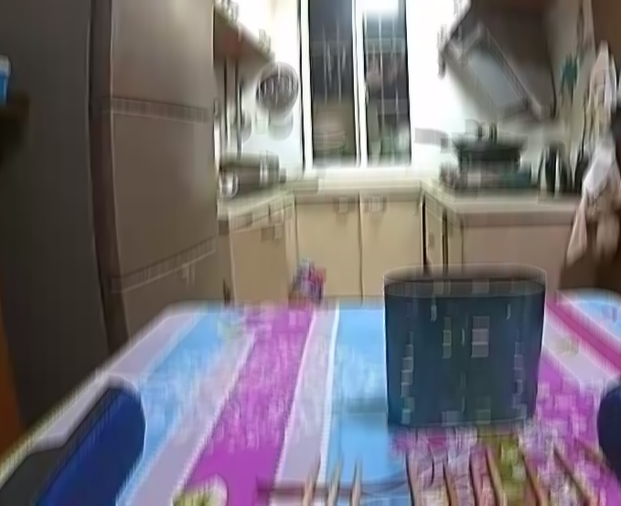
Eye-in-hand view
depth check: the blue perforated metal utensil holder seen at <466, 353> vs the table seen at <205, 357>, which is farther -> The table.
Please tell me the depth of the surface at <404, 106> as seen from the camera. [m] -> Approximately 3.836 meters.
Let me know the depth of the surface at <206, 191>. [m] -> Approximately 1.475 meters.
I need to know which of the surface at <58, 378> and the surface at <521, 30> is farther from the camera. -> The surface at <521, 30>.
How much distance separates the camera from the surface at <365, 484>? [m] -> Approximately 0.429 meters.
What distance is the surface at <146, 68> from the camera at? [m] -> Approximately 1.132 meters.
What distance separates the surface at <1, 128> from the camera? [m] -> Approximately 1.067 meters.
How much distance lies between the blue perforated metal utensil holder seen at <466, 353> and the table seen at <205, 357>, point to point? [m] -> Approximately 0.375 meters.
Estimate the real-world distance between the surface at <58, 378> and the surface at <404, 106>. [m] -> Approximately 3.243 meters.
